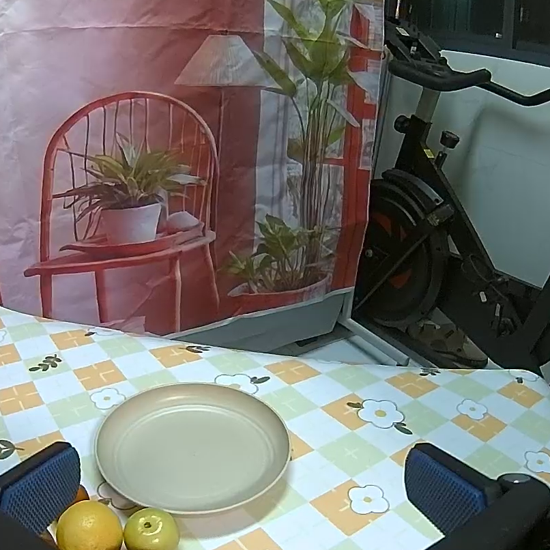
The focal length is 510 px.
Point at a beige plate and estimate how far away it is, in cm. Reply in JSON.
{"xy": [192, 448], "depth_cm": 52.2}
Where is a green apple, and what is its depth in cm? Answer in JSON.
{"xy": [151, 531], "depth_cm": 38.3}
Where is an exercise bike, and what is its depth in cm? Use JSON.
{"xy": [482, 254], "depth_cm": 123.8}
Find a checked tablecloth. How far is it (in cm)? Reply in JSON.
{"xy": [24, 396], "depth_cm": 58.9}
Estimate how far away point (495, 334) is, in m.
1.284
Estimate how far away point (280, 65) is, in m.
1.109
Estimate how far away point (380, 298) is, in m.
1.606
